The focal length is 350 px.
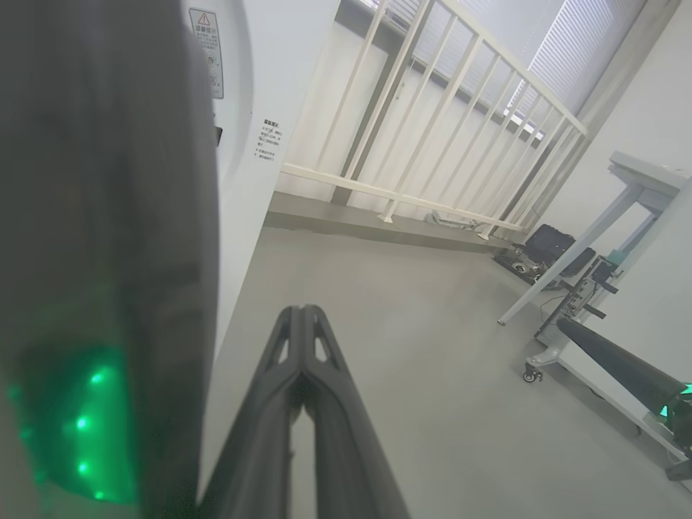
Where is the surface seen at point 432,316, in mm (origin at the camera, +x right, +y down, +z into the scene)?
(320, 218, 1364)

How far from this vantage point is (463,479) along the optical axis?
74.6 cm

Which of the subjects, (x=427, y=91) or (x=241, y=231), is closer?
(x=241, y=231)

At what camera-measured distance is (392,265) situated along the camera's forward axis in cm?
166.6

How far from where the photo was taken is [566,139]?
256.6 centimetres

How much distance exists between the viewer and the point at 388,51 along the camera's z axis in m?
1.562

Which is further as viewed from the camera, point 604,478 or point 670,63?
point 670,63

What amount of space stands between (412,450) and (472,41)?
5.489ft

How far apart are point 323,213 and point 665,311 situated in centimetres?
127.4

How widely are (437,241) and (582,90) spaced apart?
5.243 ft

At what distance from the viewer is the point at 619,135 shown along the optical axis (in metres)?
2.644

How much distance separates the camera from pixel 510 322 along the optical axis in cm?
163.6

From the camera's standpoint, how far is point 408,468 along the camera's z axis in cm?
70.6

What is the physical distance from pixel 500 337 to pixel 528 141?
4.848 feet

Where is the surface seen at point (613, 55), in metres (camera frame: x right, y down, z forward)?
(1.822, -1.399, 2.599)

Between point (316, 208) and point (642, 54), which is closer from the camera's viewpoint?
point (316, 208)

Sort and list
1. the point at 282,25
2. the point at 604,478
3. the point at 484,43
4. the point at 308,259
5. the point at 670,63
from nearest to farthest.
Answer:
the point at 282,25, the point at 604,478, the point at 308,259, the point at 484,43, the point at 670,63

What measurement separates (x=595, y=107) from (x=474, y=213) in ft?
4.082

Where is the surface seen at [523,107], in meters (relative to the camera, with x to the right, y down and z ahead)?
(0.998, -0.855, 2.136)

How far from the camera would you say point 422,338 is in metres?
1.198

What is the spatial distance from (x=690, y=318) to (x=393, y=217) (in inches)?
49.41

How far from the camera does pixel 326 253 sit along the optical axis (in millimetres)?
1489

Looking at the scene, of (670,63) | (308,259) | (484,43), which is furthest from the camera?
(670,63)
